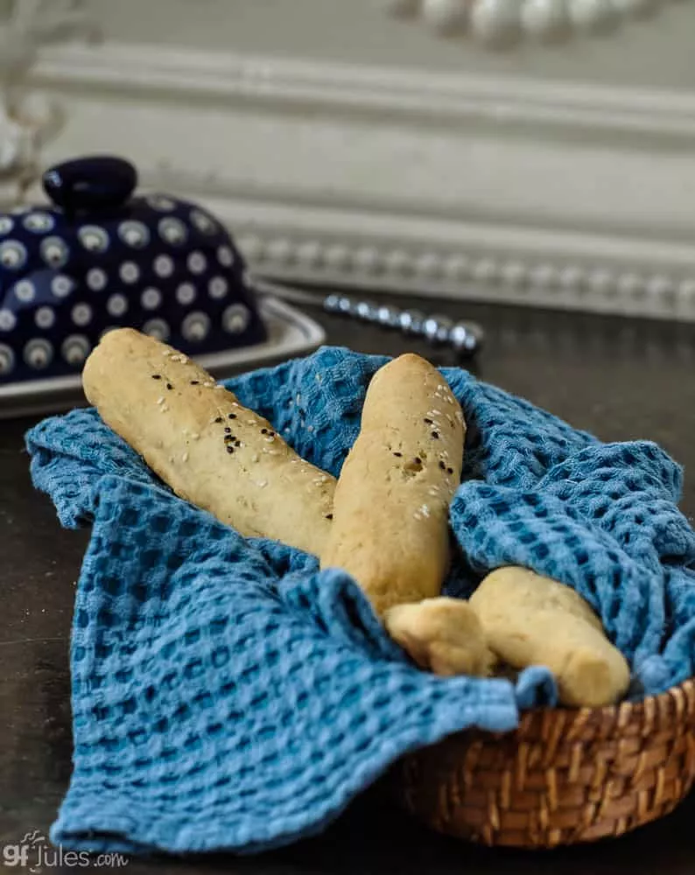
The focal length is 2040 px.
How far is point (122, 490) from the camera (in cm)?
71.4
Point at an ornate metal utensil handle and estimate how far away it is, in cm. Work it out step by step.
Location: (389, 318)
Endpoints: (252, 283), (481, 342)
Apparent size = √((481 - 252)² + (342 - 283)²) = 236 px
True size ≈ 13.2 cm
Depth = focal length · true size / apparent size = 2040 · 13.2 / 236 = 114.1 cm
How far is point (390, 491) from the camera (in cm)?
70.3
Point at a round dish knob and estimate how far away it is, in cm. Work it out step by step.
Location: (90, 183)
Endpoints: (44, 188), (136, 178)
Apparent size = √((136 - 44)² + (188 - 178)²) = 93 px
True size ≈ 4.6 cm
Depth = focal length · true size / apparent size = 2040 · 4.6 / 93 = 100.9 cm
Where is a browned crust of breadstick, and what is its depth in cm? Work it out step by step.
Location: (207, 442)
Endpoints: (94, 351), (326, 536)
Apparent size = √((326 - 94)² + (536 - 351)²) = 297 px
True size ≈ 11.1 cm
Depth = focal length · true size / apparent size = 2040 · 11.1 / 297 = 76.2 cm
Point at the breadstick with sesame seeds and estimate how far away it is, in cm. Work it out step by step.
Location: (407, 514)
Endpoints: (391, 362), (423, 667)
Apparent size = √((423 - 391)² + (667 - 362)²) = 307 px
True size ≈ 10.4 cm
Depth = focal length · true size / apparent size = 2040 · 10.4 / 307 = 69.1 cm
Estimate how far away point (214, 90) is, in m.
1.297
